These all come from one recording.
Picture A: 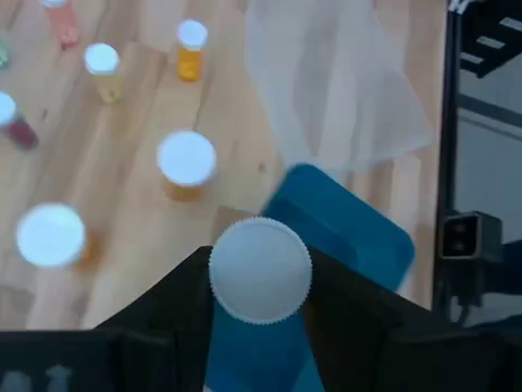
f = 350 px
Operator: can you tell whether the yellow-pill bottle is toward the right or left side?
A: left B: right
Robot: A: left
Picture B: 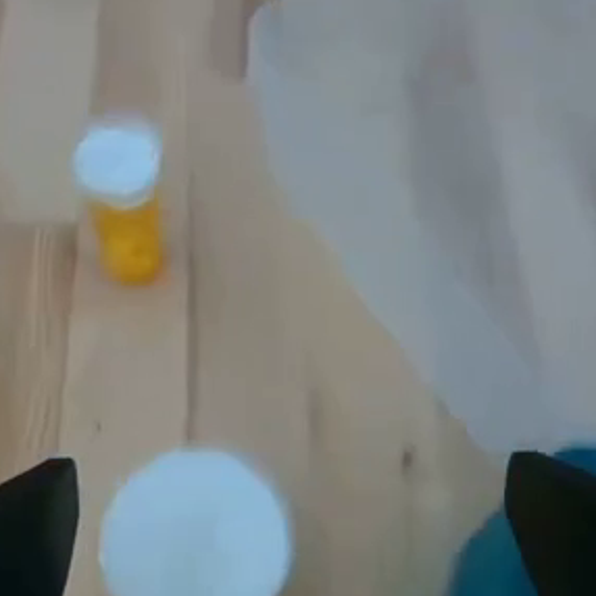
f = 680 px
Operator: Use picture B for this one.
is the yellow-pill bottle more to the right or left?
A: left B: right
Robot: A: left
